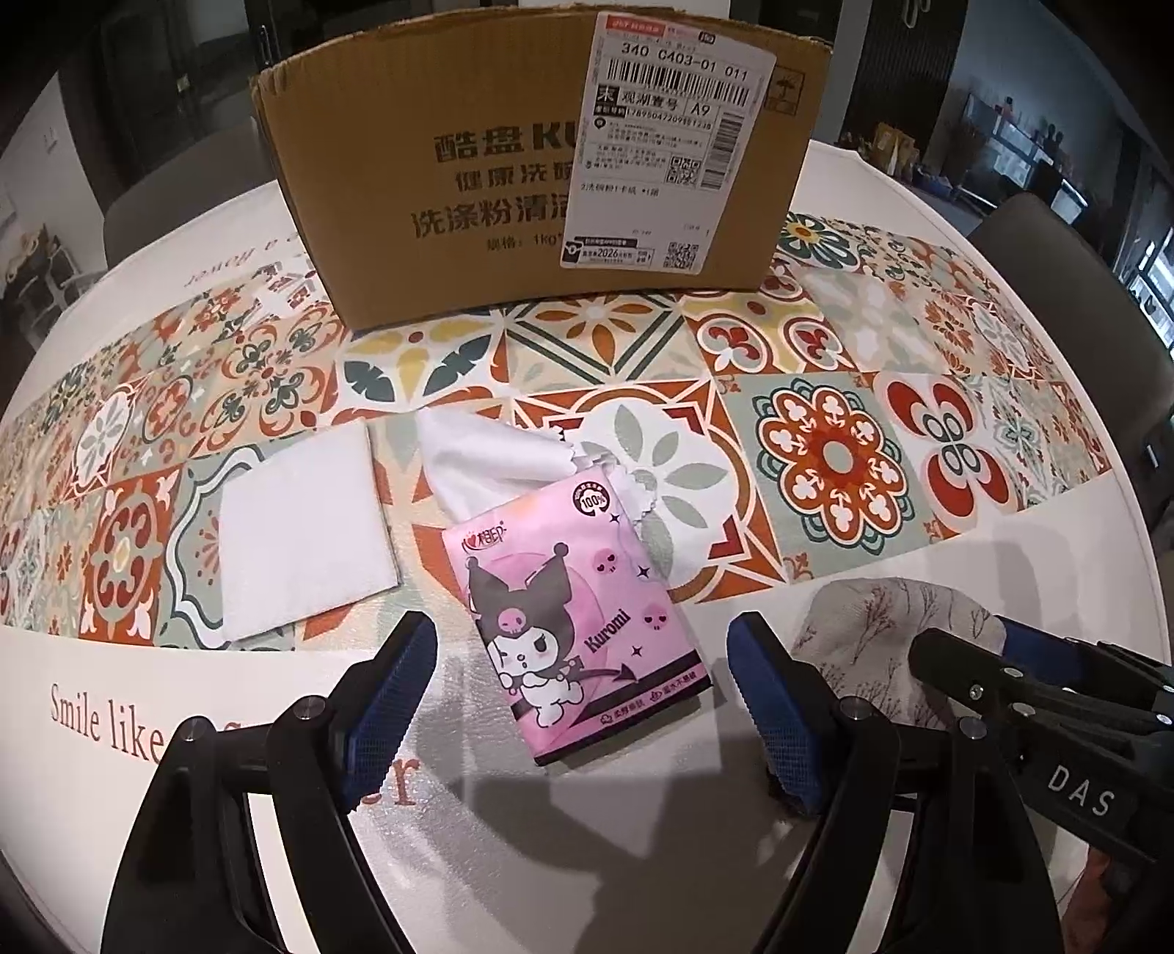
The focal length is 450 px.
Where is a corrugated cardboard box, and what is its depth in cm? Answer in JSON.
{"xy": [529, 177], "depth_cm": 14.8}
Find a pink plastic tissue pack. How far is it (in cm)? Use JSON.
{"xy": [577, 624], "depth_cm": 11.2}
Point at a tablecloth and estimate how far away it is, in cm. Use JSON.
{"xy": [830, 456], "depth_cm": 17.4}
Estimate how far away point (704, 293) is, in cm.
22.0
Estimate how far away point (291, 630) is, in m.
0.136
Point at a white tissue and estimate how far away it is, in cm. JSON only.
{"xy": [485, 463], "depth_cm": 15.3}
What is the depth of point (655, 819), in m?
0.112
